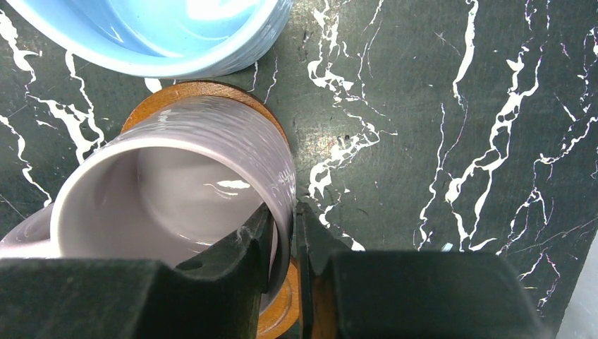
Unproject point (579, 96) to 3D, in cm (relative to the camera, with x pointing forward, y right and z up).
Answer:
(21.7, 20.0, 5.5)

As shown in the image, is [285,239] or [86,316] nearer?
[86,316]

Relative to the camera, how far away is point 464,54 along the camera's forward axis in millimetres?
197

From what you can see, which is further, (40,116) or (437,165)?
(437,165)

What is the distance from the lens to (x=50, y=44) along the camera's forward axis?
6.67 inches

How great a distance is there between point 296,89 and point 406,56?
0.240 ft

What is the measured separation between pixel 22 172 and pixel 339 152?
8.16 inches

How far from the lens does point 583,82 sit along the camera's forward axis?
0.213 m

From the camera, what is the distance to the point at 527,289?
287 millimetres

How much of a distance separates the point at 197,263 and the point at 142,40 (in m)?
0.146

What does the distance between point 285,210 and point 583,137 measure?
248 millimetres

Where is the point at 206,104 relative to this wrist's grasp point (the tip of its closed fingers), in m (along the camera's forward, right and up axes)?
(0.002, -0.038, 0.051)

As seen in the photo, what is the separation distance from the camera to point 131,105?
7.35 inches

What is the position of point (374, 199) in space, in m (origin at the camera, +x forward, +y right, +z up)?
(0.230, 0.056, -0.020)

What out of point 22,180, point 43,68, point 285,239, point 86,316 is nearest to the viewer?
point 86,316

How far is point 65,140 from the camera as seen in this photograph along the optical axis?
0.190 meters

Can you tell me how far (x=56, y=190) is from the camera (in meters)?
0.201

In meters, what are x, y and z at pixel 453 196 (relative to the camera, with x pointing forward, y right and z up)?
(0.238, 0.120, -0.019)

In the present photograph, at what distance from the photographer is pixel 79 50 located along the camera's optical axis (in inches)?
3.59

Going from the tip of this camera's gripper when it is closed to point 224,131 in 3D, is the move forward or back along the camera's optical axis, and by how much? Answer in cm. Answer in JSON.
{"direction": "back", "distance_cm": 2.4}

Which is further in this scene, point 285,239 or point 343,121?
point 343,121

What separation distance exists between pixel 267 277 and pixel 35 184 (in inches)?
7.12

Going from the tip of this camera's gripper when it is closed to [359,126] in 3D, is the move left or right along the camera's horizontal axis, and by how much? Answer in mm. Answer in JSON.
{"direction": "right", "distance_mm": 49}

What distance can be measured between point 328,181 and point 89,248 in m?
0.146

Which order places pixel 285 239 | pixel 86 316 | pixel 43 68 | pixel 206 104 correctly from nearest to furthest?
1. pixel 86 316
2. pixel 285 239
3. pixel 206 104
4. pixel 43 68

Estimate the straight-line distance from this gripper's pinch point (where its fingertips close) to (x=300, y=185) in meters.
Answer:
0.071

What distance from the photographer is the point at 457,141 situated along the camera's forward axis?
22.0 centimetres
